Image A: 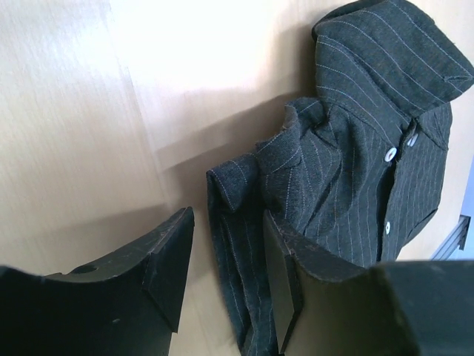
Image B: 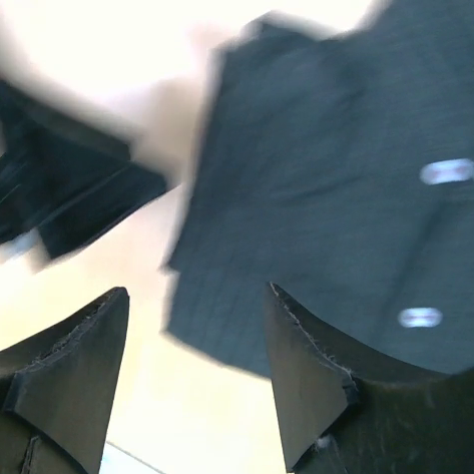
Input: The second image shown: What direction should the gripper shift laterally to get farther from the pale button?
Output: left
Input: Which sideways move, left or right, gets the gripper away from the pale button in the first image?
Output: left
